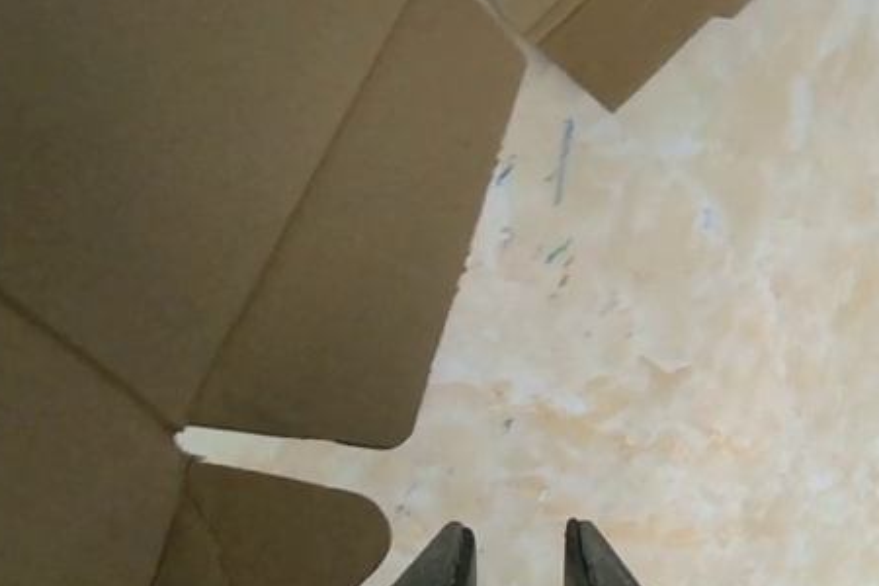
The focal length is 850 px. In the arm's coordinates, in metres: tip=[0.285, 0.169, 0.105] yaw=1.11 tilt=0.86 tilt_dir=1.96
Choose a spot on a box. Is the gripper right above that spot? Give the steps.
Box: pixel (110, 159)
Spot straight below the gripper: (326, 419)
Error right in the image ≈ -0.045 m
Error up in the image ≈ 0.063 m
Image right, in the arm's axes = (cos(yaw), sin(yaw)) = (cos(1.11), sin(1.11)) = (0.445, 0.896)
Image up, in the arm's axes = (-sin(yaw), cos(yaw)) = (-0.896, 0.445)
Move = error right · image right + error up · image up = -0.045 · (0.445, 0.896) + 0.063 · (-0.896, 0.445) = (-0.076, -0.012) m
New position = tip + move = (0.285, 0.169) + (-0.076, -0.012) = (0.209, 0.157) m
Length of the move = √((-0.076)² + (-0.012)²) = 0.077 m
Lined up (within 0.02 m)? 0.077 ≥ 0.02, so no
